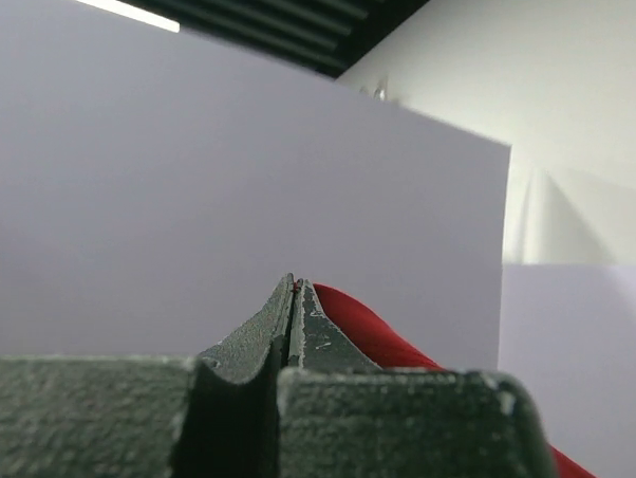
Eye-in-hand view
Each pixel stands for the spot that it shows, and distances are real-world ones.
The estimated distance from the spot at pixel column 492, row 233 to the spot at pixel column 226, row 146 is 702 mm.
Relative to the camera, the spot at pixel column 373, row 428 sits at a depth of 30 mm.
The spot at pixel column 226, row 146 lies at roughly 777 mm from the camera.
Along the camera's viewing axis, the spot at pixel column 210, row 20 is 2834 mm out.
The estimated depth of the spot at pixel column 593, row 319 from the camera is 912 mm.
In this image, the depth of the spot at pixel column 219, row 0 is roughly 2702 mm.
